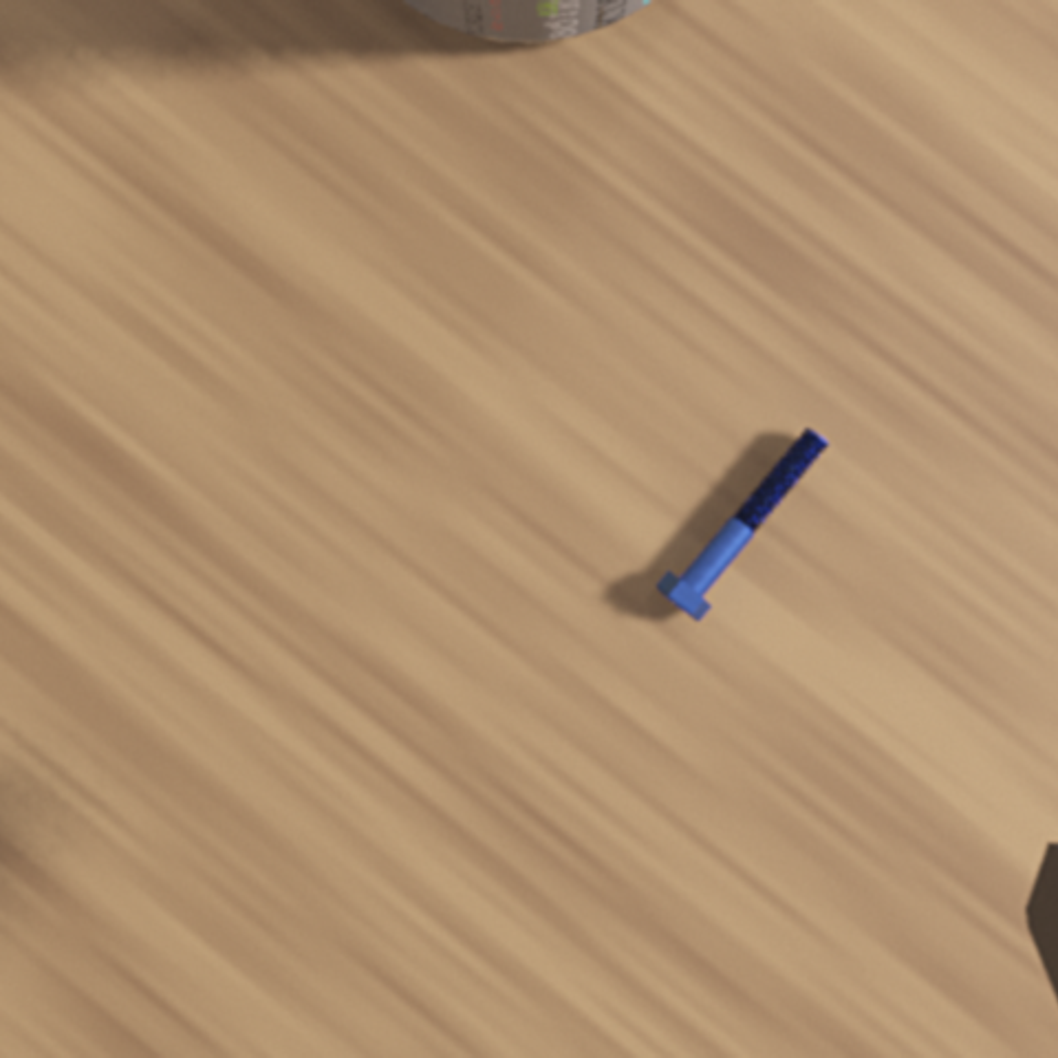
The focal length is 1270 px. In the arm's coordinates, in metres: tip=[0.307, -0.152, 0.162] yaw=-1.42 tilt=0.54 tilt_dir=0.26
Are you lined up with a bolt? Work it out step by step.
Bolt: pixel (741, 527)
Where the gripper would land: (486, 709)
Error right in the picture ≈ 0.040 m
Error up in the picture ≈ 0.029 m
Picture right, in the arm's axes = (cos(yaw), sin(yaw)) = (cos(-1.42), sin(-1.42)) = (0.150, -0.989)
Picture up, in the arm's axes = (-sin(yaw), cos(yaw)) = (0.989, 0.150)
Move = error right × picture right + error up × picture up = 0.040 × (0.150, -0.989) + 0.029 × (0.989, 0.150) = (0.035, -0.035) m
Goal = tip + move = (0.307, -0.152) + (0.035, -0.035) = (0.342, -0.187) m
Distance to move = √(0.035² + (-0.035)²) = 0.049 m
Lined up (within 0.02 m)? 0.049 ≥ 0.02, so no
